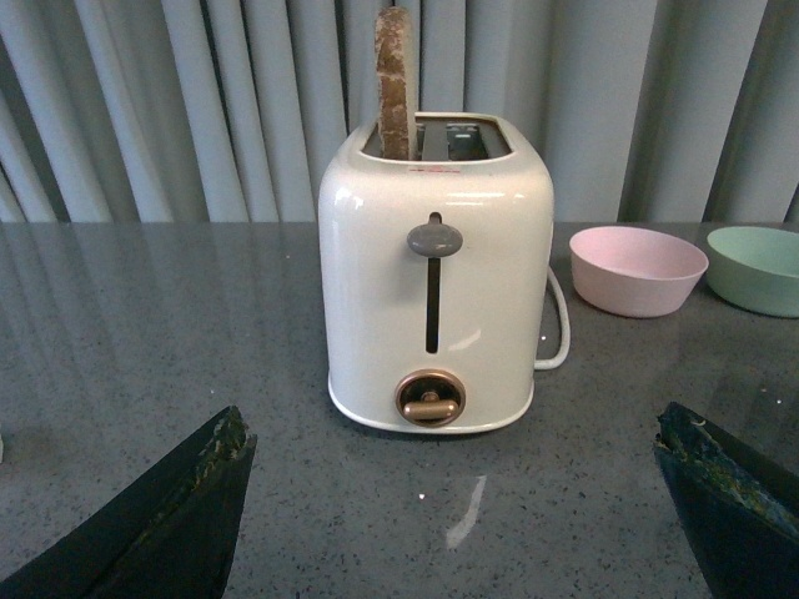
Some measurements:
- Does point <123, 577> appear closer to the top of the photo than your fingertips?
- No.
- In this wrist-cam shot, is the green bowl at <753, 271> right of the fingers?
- Yes.
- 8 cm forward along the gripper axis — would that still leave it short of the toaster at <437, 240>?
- Yes.
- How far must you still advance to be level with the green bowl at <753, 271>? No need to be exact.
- 30 cm.
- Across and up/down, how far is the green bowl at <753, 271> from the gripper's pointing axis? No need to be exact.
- Right: 29 cm, down: 11 cm.
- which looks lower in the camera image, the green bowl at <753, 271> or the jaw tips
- The jaw tips.
